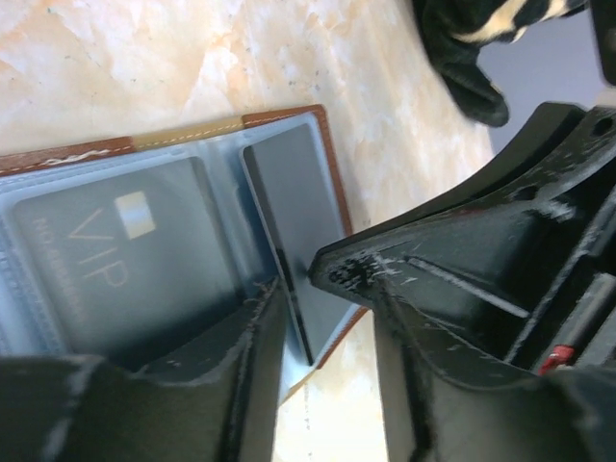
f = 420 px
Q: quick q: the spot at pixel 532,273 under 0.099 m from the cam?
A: no
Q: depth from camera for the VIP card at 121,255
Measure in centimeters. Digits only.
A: 11.5
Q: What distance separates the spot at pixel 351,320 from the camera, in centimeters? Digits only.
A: 20.3
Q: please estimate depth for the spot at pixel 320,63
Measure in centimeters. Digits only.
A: 21.0
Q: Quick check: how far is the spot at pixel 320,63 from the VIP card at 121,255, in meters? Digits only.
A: 0.144
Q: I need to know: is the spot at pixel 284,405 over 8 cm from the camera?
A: yes
